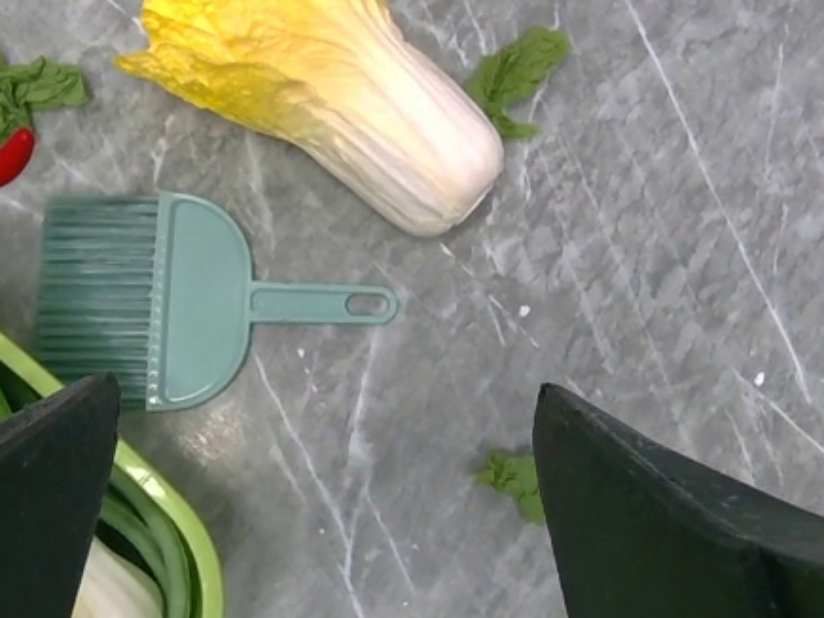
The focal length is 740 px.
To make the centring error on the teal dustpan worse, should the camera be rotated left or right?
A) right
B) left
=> A) right
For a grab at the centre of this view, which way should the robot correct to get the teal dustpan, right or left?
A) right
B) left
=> B) left
